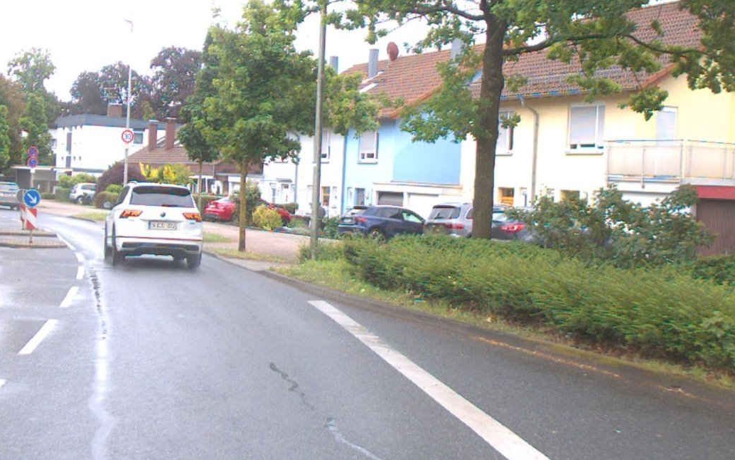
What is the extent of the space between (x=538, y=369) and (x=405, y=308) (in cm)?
417

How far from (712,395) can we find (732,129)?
29.1 metres

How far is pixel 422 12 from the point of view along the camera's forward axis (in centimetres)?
2111

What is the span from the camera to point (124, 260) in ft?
72.6

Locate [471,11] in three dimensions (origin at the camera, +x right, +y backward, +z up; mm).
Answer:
(1867, -20771, 3738)

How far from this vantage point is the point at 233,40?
99.1 feet

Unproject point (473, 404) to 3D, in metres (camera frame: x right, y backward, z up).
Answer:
(0.78, -8.65, -1.23)

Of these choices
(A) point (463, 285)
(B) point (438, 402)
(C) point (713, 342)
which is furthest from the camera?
(A) point (463, 285)

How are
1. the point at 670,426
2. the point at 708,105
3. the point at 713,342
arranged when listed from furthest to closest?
the point at 708,105, the point at 713,342, the point at 670,426

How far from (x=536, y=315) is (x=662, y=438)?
561cm

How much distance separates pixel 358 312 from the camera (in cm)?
1510

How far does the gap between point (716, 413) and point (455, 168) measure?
42.2 metres

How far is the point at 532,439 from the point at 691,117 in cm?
3042

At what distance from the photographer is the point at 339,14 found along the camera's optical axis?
21997 millimetres

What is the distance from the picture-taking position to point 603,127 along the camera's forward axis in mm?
36833

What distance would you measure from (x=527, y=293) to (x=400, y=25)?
10231 millimetres

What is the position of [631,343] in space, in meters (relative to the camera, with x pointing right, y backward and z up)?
(2.50, -11.18, -1.02)

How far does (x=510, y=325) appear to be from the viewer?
1276cm

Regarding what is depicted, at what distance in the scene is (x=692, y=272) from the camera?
11.0 meters

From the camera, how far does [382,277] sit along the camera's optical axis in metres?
17.1

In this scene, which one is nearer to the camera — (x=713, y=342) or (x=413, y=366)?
(x=713, y=342)

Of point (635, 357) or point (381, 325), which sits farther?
point (381, 325)

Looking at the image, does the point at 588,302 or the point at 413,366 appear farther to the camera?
the point at 588,302
